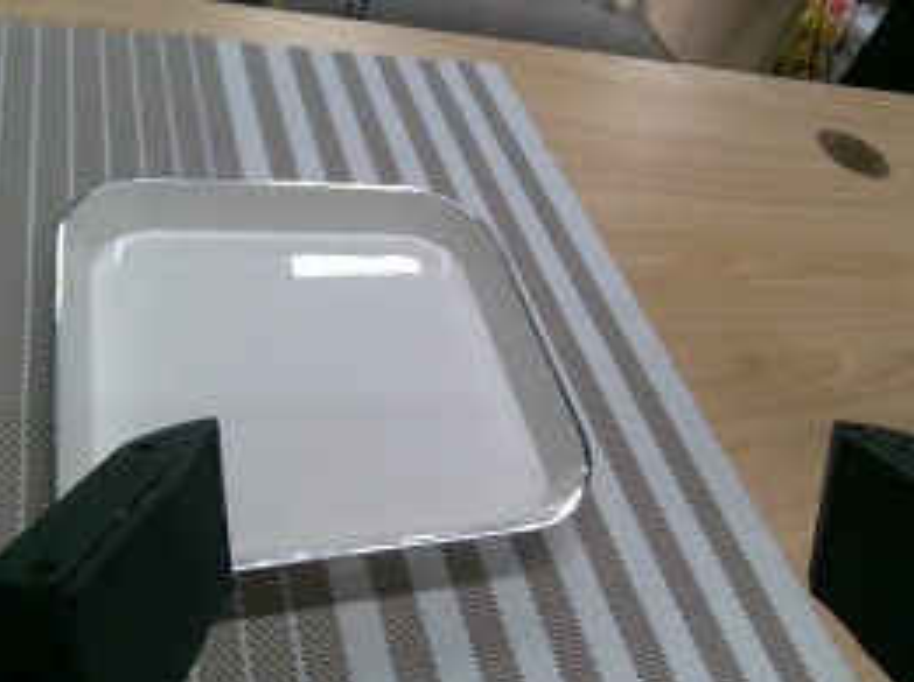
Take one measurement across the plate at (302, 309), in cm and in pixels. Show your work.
Actual size ≈ 15.5 cm
Edge pixels: (57, 375), (555, 375)
Apparent size = 555 - 57 = 498 px
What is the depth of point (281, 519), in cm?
21.5
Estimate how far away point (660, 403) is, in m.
0.28
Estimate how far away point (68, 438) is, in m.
0.21
